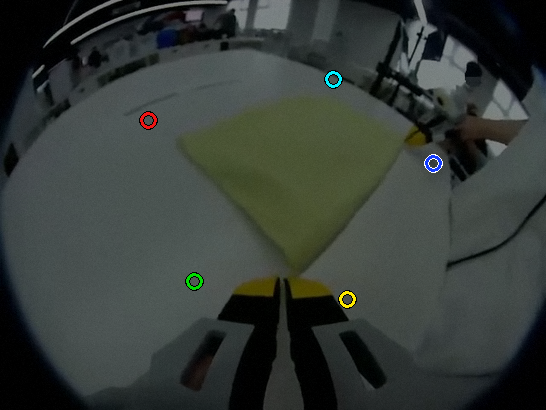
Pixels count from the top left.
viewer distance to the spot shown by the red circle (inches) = 9.0
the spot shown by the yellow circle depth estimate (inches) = 4.9
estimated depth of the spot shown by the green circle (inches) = 4.5
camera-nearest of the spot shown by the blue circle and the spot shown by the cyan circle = spot shown by the blue circle
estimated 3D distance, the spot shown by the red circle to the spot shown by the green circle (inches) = 11.1
